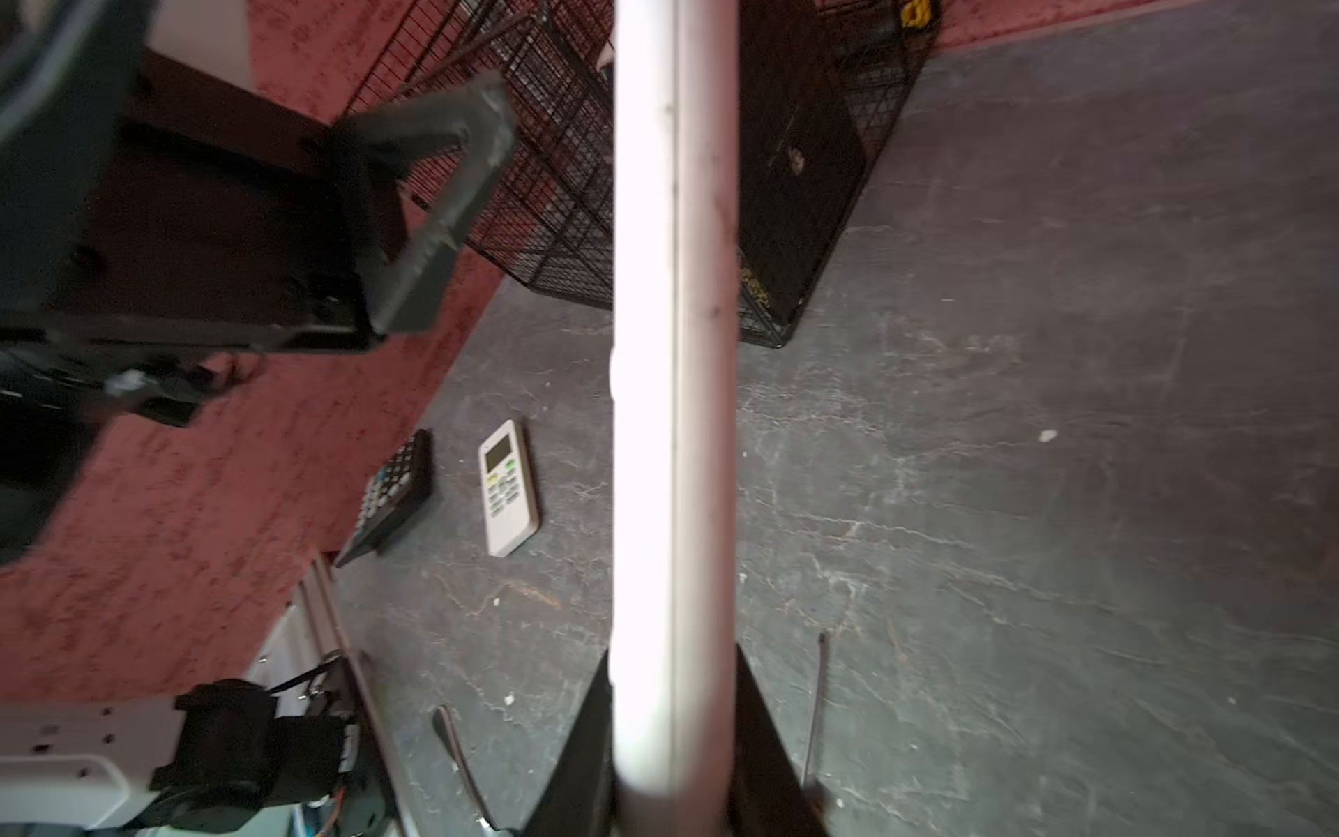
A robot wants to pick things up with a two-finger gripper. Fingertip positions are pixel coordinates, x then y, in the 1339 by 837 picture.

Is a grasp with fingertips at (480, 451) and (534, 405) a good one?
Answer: No

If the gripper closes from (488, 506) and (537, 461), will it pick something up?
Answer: Yes

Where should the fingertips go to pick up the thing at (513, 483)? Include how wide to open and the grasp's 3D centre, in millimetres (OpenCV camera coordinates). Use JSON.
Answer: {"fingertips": [[485, 537], [549, 485]], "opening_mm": 88, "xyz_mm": [-139, 95, 455]}

